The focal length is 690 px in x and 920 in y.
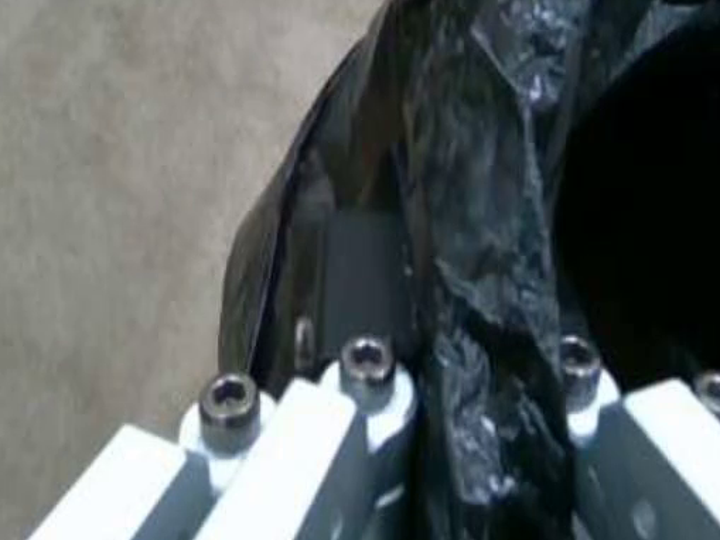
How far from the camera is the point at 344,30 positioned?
737 mm

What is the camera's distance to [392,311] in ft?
0.345

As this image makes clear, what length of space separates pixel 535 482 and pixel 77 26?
1.972ft

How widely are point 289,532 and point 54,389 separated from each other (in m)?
0.432

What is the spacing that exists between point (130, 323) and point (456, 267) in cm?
43.9

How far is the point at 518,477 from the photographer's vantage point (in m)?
0.089

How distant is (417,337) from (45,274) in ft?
1.477

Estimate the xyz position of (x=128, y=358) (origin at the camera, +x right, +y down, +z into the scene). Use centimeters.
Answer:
(-16.0, 4.5, 48.4)

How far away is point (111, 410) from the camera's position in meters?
0.464

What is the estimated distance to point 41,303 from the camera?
477 millimetres

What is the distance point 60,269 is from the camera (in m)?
0.494

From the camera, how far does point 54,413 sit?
0.449 m

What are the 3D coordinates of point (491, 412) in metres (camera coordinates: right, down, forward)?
(0.017, 0.013, 0.089)

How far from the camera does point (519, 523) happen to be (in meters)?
0.089

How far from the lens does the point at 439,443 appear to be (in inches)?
3.55

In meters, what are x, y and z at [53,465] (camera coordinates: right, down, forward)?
(-0.190, 0.090, 0.436)

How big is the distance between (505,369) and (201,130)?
54.1 cm
